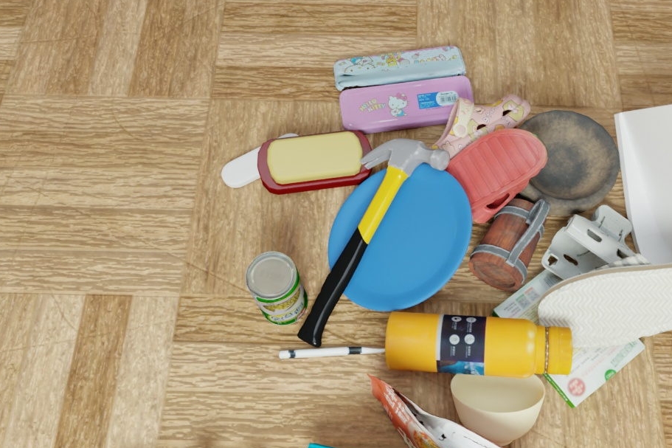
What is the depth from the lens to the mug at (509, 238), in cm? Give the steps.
Edges: (524, 198), (490, 285)
Physical span across the line of sight ≈ 13.0 cm
Span in pixels = √((524 − 490)² + (285 − 198)²) = 93 px
Focal length ≈ 680 px
Depth = focal length × physical span ÷ span in pixels = 680 × 13.0 ÷ 93 = 95.1 cm
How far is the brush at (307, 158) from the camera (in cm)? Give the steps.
Edges: (257, 163), (370, 150)
Physical span across the line of sight ≈ 17.2 cm
Span in pixels = √((370 − 257)² + (163 − 150)²) = 114 px
Depth = focal length × physical span ÷ span in pixels = 680 × 17.2 ÷ 114 = 102.6 cm
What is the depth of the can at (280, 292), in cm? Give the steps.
Edges: (260, 254), (294, 322)
Physical span across the line of sight ≈ 10.3 cm
Span in pixels = √((294 − 260)² + (322 − 254)²) = 76 px
Depth = focal length × physical span ÷ span in pixels = 680 × 10.3 ÷ 76 = 92.2 cm
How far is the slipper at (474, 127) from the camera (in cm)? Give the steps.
Edges: (432, 147), (528, 101)
Physical span across the line of sight ≈ 15.9 cm
Span in pixels = √((528 − 432)² + (147 − 101)²) = 106 px
Depth = focal length × physical span ÷ span in pixels = 680 × 15.9 ÷ 106 = 102.0 cm
